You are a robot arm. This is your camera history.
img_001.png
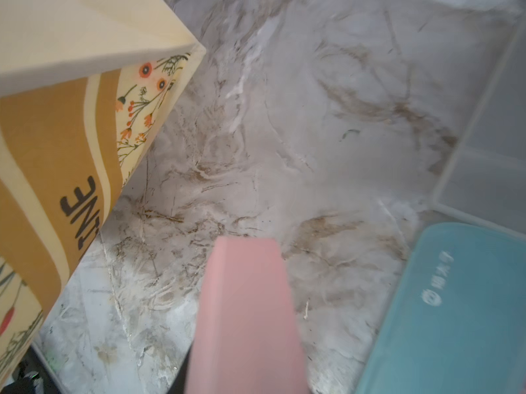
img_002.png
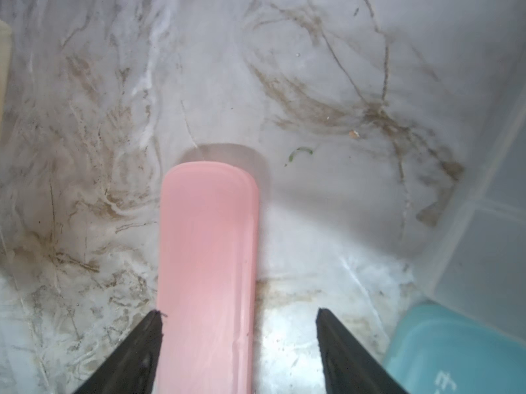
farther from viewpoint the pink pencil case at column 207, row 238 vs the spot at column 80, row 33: the spot at column 80, row 33
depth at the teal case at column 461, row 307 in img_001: 174 mm
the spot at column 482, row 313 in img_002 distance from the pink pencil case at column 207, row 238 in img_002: 137 mm
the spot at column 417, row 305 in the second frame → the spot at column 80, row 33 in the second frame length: 354 mm
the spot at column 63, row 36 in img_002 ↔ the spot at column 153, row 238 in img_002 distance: 238 mm
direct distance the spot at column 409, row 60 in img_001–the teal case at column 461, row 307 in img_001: 194 mm
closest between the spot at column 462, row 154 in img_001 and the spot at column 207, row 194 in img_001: the spot at column 462, row 154 in img_001
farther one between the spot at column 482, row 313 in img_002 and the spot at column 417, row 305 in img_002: the spot at column 417, row 305 in img_002
